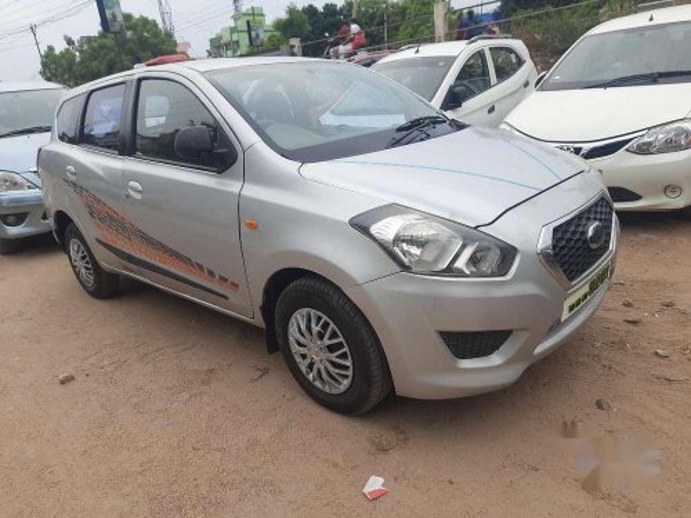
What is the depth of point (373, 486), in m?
2.477
